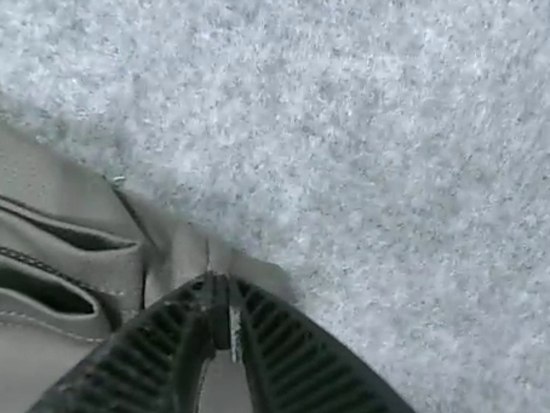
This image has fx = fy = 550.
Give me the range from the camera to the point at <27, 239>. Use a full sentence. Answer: Relative to the camera, the point at <27, 239> sits at a depth of 0.141 meters.
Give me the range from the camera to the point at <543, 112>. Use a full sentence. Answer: Relative to the camera, the point at <543, 112> sits at a depth of 0.155 meters.
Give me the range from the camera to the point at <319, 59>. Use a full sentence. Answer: Relative to the camera, the point at <319, 59> sits at a depth of 0.148 meters.
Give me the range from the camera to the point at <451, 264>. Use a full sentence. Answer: Relative to the camera, the point at <451, 264> sits at a depth of 0.163 meters.
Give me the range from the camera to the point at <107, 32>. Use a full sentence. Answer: Relative to the camera, the point at <107, 32> sits at a depth of 0.143 meters.
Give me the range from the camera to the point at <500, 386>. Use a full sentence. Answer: Relative to the camera, the point at <500, 386> sits at a depth of 0.173 meters.
